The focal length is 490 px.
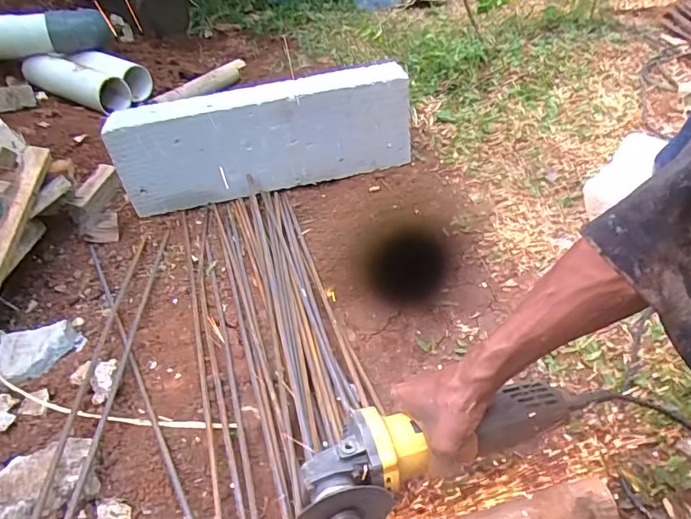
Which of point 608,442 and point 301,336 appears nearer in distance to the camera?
point 608,442

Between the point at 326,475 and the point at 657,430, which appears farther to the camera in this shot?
the point at 657,430

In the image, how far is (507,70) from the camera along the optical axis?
4.101 ft

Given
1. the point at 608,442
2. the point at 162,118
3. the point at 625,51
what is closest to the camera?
the point at 608,442

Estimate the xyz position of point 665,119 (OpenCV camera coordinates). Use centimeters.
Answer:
(67.9, -29.7, 104.5)

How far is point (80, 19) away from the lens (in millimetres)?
1653

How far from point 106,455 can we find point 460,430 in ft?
1.372

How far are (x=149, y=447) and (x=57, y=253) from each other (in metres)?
0.538

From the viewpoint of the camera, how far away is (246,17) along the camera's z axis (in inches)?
87.85

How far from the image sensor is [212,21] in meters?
2.253

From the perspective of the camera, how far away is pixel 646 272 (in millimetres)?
226

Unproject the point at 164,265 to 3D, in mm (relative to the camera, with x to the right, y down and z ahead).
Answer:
(-324, 11, 881)

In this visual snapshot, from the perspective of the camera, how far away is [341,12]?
211.6 cm

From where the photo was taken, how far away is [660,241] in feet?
0.732

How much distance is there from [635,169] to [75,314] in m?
0.956

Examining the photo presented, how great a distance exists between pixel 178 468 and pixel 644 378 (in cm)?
55.3

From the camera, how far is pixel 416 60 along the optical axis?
1.365 meters

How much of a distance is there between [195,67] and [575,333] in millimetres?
1798

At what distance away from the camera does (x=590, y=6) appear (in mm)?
1527

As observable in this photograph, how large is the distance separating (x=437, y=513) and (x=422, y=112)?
958mm

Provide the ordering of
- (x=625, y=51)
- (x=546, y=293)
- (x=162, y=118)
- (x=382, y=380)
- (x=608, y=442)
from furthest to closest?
(x=625, y=51) → (x=162, y=118) → (x=382, y=380) → (x=608, y=442) → (x=546, y=293)

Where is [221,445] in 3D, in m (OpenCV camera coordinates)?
(-0.147, 0.220, 0.584)

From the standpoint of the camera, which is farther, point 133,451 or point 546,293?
point 133,451
